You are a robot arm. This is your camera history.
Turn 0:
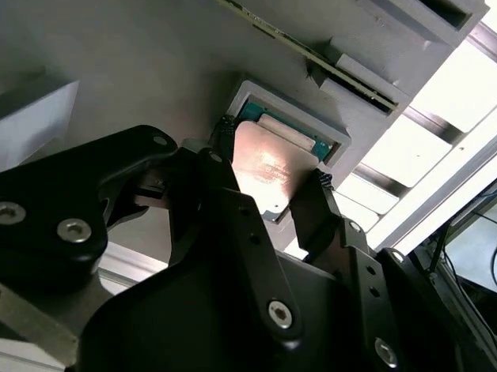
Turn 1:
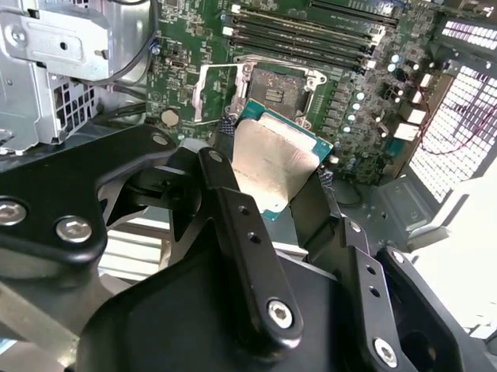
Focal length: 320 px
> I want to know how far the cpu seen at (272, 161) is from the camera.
Around 5.7 inches.
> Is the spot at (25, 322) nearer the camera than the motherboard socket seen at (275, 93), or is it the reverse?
The spot at (25, 322).
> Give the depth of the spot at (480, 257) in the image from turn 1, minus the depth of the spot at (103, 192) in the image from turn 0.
8.0 inches.
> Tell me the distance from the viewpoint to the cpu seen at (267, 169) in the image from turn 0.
Around 5.8 inches.
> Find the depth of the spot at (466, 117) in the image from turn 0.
Around 6.2 inches.
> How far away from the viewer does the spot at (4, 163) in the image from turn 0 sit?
Around 4.7 inches.
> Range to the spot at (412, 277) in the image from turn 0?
Around 3.9 inches.
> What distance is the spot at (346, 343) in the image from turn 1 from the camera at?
Around 2.8 inches.
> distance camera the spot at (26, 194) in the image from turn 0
Around 2.7 inches.
